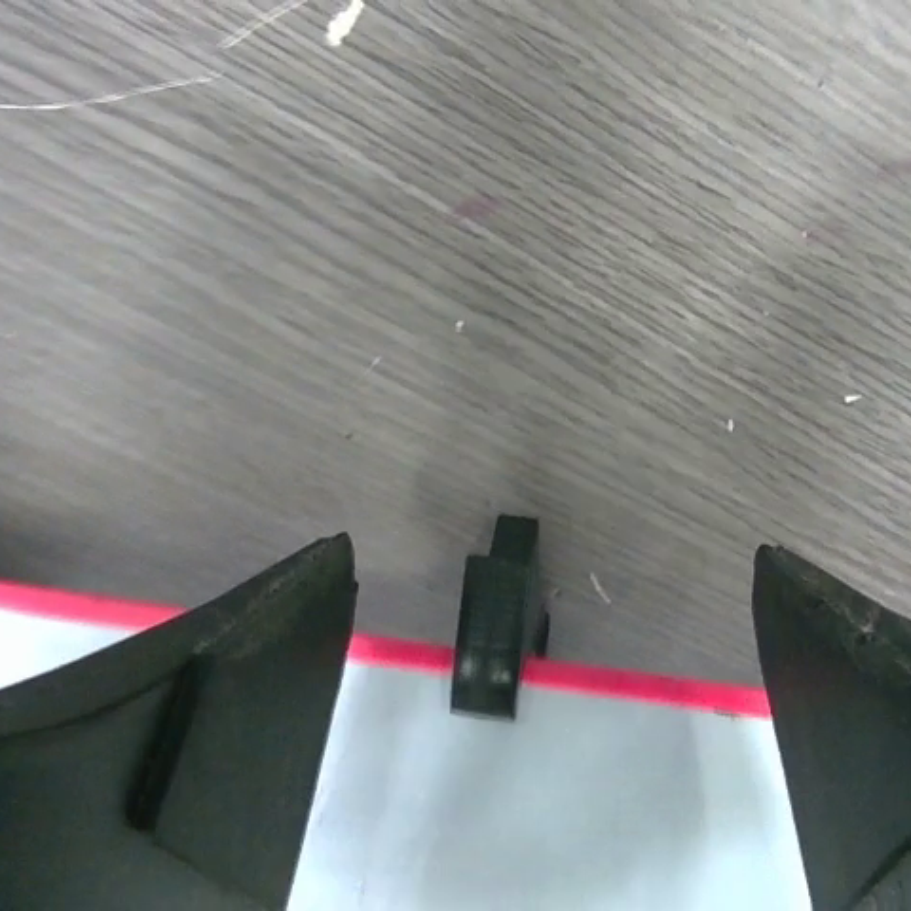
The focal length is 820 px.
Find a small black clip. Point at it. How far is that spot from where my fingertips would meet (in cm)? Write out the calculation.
Where the fingertips would meet: pixel (551, 559), depth ≈ 14.9 cm
Small black clip: pixel (501, 634), depth ≈ 15.9 cm
Forward = object depth - fingertip depth = 15.9 - 14.9 = 1.0 cm
Right of the fingertips ≈ -1.0 cm
Down from the fingertips ≈ 1.6 cm
Total distance = √(forward² + right² + down²) = √(1.0² + (-1.0)² + 1.6²) = 2.1 cm
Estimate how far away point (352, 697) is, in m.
0.157
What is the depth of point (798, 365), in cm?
15.6
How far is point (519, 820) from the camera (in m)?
0.153
